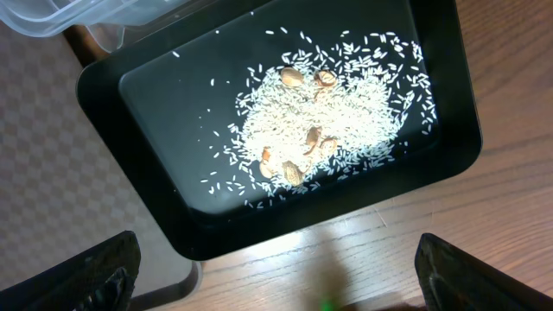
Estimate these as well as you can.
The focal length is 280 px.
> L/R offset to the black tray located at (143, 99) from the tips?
left: 11.6 centimeters
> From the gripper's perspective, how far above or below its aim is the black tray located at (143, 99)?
up: 1.3 centimeters
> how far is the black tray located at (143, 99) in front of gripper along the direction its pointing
17.1 centimeters
